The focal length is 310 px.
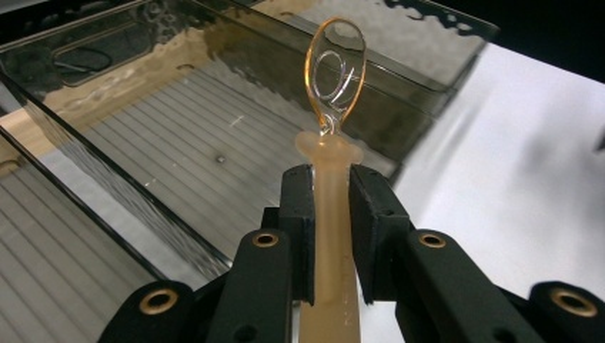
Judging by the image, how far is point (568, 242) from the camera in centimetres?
24.0

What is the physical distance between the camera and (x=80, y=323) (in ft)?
0.576

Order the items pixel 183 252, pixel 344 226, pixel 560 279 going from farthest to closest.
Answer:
1. pixel 560 279
2. pixel 183 252
3. pixel 344 226

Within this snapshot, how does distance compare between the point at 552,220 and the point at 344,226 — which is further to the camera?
the point at 552,220

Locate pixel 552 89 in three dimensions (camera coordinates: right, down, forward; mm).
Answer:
(300, -99, 368)

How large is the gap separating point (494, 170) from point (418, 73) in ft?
0.483

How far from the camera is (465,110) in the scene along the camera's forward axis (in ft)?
1.079

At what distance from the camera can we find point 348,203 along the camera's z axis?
9.3cm

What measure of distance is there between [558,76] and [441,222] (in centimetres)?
30.4

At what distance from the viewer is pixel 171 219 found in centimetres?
14.0

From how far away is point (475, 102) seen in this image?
0.339 m

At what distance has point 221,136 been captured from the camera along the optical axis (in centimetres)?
27.5

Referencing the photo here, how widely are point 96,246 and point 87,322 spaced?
47 mm

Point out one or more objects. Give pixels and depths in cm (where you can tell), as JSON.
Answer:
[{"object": "spoon", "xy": [333, 67]}, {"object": "ribbed bin floor", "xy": [179, 136], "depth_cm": 27.0}]

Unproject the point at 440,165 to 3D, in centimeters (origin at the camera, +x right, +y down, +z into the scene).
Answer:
(12.4, -0.6, 27.8)

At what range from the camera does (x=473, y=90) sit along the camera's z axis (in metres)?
0.351

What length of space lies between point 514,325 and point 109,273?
216 mm

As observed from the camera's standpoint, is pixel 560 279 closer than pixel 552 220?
Yes
